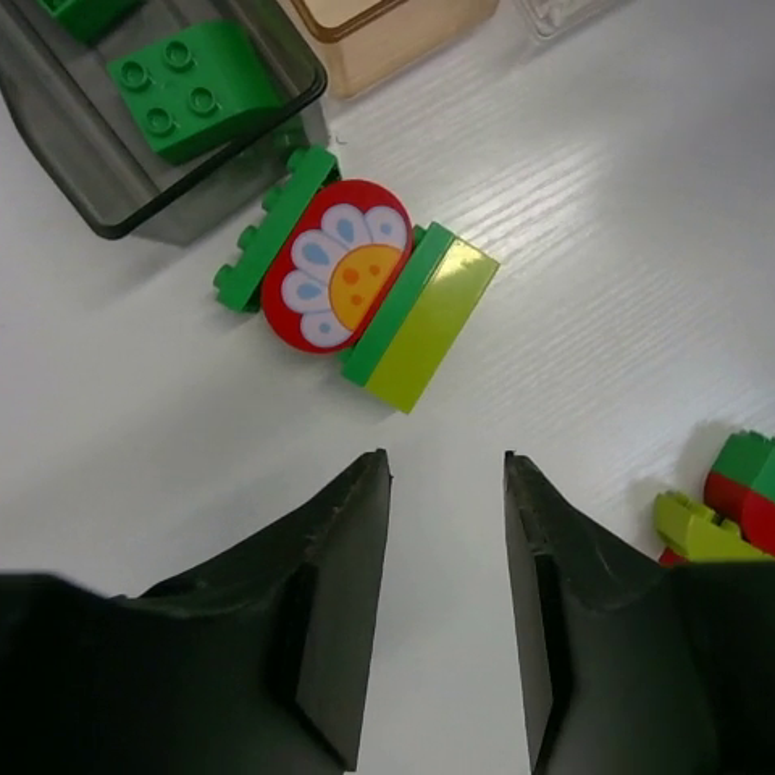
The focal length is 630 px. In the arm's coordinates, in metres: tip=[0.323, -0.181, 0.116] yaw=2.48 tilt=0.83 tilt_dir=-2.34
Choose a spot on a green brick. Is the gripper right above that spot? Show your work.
Green brick: pixel (199, 89)
Spot straight below the gripper: (424, 420)
Offset right in the picture ~ -0.077 m
Offset up in the picture ~ 0.116 m
Picture right, in the arm's axes = (cos(yaw), sin(yaw)) = (cos(2.48), sin(2.48)) = (-0.789, 0.614)
Picture up, in the arm's axes = (-sin(yaw), cos(yaw)) = (-0.614, -0.789)
Move = offset right * picture right + offset up * picture up = -0.077 * (-0.789, 0.614) + 0.116 * (-0.614, -0.789) = (-0.010, -0.139) m
Goal = tip + move = (0.323, -0.181) + (-0.010, -0.139) = (0.313, -0.320) m
Distance to move = sqrt((-0.010)**2 + (-0.139)**2) = 0.139 m
Lined up (within 0.02 m)? 0.139 >= 0.02, so no
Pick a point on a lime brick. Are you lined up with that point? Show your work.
Lime brick: pixel (454, 291)
Spot straight below the gripper: (424, 420)
Offset right in the picture ~ 0.010 m
Offset up in the picture ~ 0.048 m
Picture right, in the arm's axes = (cos(yaw), sin(yaw)) = (cos(2.48), sin(2.48)) = (-0.789, 0.614)
Picture up, in the arm's axes = (-sin(yaw), cos(yaw)) = (-0.614, -0.789)
Move = offset right * picture right + offset up * picture up = 0.010 * (-0.789, 0.614) + 0.048 * (-0.614, -0.789) = (-0.037, -0.032) m
Goal = tip + move = (0.323, -0.181) + (-0.037, -0.032) = (0.286, -0.213) m
Distance to move = sqrt((-0.037)**2 + (-0.032)**2) = 0.049 m
Lined up (within 0.02 m)? 0.049 >= 0.02, so no
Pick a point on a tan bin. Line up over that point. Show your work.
Tan bin: pixel (364, 39)
Spot straight below the gripper: (424, 420)
Offset right in the picture ~ -0.020 m
Offset up in the picture ~ 0.121 m
Picture right, in the arm's axes = (cos(yaw), sin(yaw)) = (cos(2.48), sin(2.48)) = (-0.789, 0.614)
Picture up, in the arm's axes = (-sin(yaw), cos(yaw)) = (-0.614, -0.789)
Move = offset right * picture right + offset up * picture up = -0.020 * (-0.789, 0.614) + 0.121 * (-0.614, -0.789) = (-0.059, -0.108) m
Goal = tip + move = (0.323, -0.181) + (-0.059, -0.108) = (0.264, -0.289) m
Distance to move = sqrt((-0.059)**2 + (-0.108)**2) = 0.123 m
Lined up before the move (within 0.02 m)? 0.123 >= 0.02, so no
